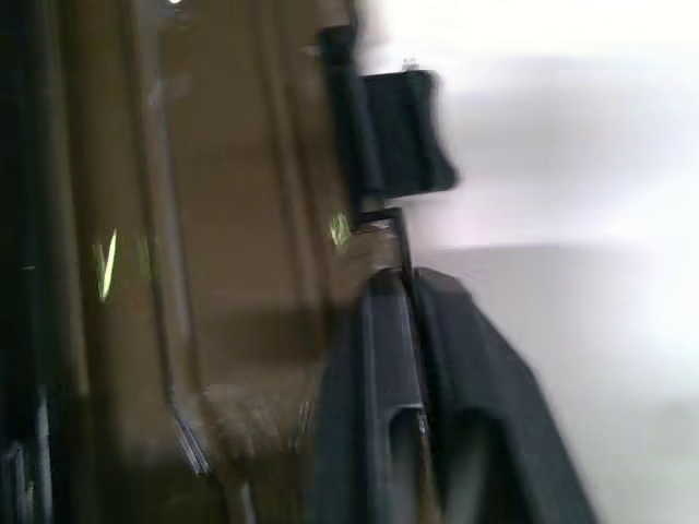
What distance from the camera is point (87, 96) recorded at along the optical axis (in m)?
0.11

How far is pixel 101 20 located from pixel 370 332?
0.11 m

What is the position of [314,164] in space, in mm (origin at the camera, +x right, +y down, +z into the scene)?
(-7, -24, 107)

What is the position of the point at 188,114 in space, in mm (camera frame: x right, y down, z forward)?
(-40, -38, 111)

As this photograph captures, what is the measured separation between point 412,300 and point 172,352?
2.23 inches

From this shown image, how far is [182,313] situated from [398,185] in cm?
5.9

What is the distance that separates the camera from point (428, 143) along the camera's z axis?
111mm

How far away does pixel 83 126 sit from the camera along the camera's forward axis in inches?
4.21

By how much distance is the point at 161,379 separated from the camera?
0.10 meters

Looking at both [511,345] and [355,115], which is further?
[355,115]

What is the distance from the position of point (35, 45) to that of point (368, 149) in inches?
3.62

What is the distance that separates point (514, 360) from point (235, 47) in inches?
4.19

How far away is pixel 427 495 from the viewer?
68 millimetres

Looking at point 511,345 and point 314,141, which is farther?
point 314,141

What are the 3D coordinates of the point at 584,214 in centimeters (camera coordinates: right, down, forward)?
(6.5, -1.3, 11.5)

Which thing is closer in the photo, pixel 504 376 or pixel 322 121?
pixel 504 376

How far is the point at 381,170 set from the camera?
0.10 metres

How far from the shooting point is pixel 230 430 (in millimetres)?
97

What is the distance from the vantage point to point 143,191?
10.3 centimetres

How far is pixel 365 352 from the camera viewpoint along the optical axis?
0.07m
